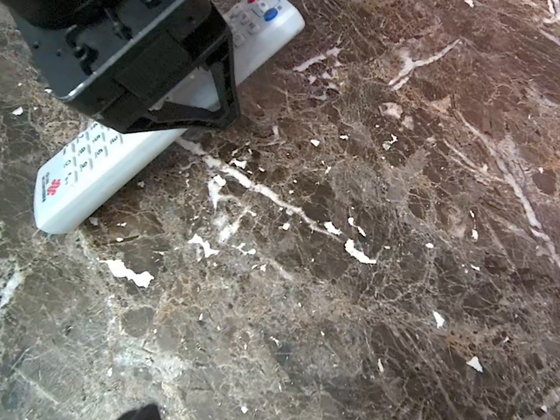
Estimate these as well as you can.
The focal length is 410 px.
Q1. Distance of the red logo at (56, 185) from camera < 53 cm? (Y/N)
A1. Y.

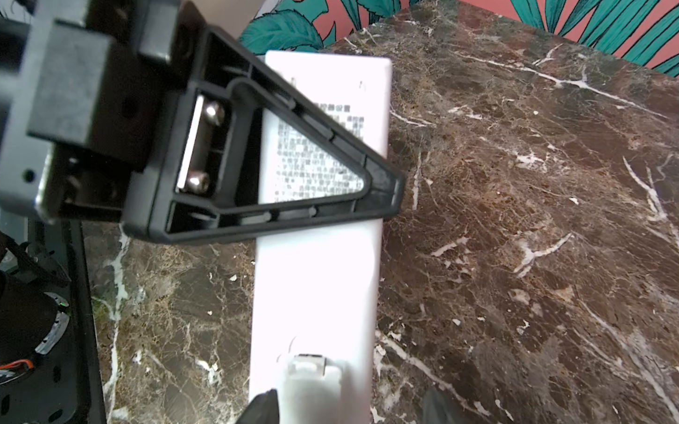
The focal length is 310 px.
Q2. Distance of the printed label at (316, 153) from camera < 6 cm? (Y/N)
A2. N.

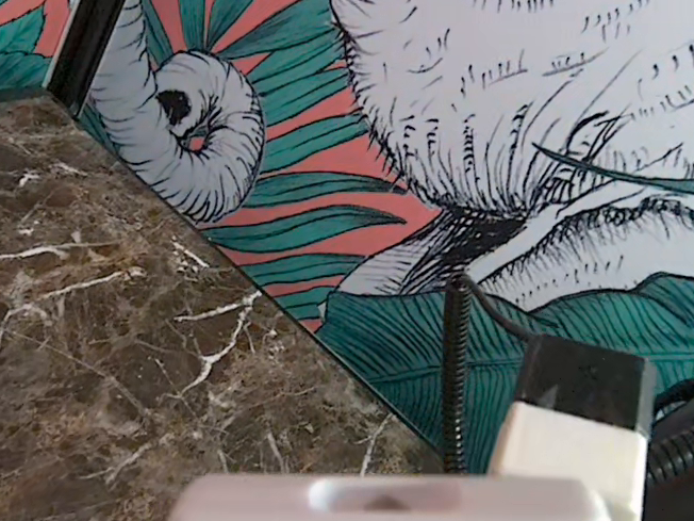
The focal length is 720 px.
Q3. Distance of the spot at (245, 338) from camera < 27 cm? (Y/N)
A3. N.

